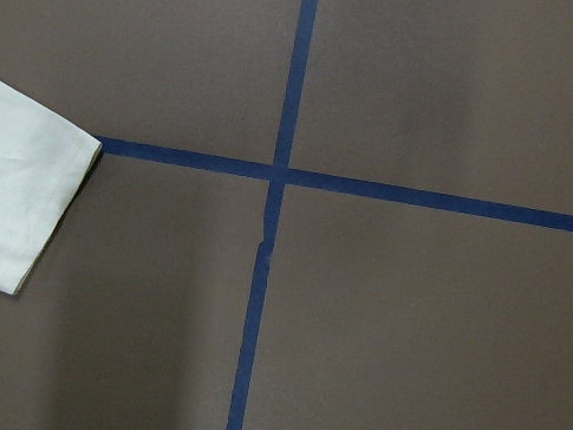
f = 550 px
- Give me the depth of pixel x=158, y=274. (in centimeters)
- 35.0 cm
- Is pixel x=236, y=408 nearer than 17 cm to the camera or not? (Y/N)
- N
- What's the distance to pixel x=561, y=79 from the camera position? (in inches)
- 14.1 in
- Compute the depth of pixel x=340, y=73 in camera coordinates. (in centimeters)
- 35.4 cm
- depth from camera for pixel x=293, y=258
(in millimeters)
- 353 mm
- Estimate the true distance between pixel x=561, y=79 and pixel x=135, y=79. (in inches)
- 10.7 in
